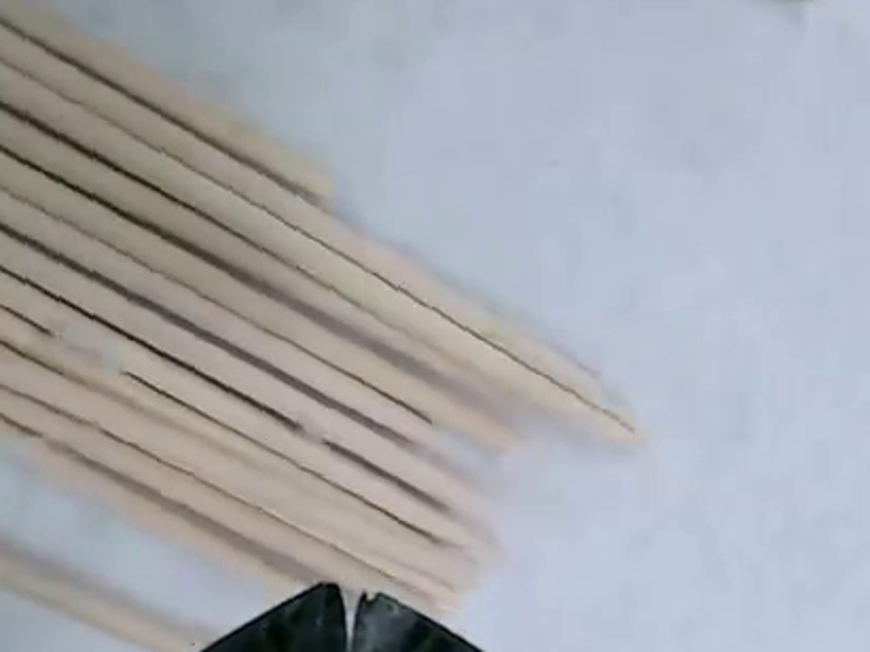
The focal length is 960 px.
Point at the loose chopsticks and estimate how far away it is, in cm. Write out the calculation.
Position in the image: (113, 327)
Endpoints: (43, 443), (207, 106)
Size in the image = √((207 - 43)² + (443 - 106)²) = 375 px
Real size ≈ 6.9 cm
Distance = focal length × real size / size in the image = 960 × 6.9 / 375 = 17.7 cm
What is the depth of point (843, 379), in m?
0.199
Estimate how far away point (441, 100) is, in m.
0.177
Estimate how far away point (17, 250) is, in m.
0.173
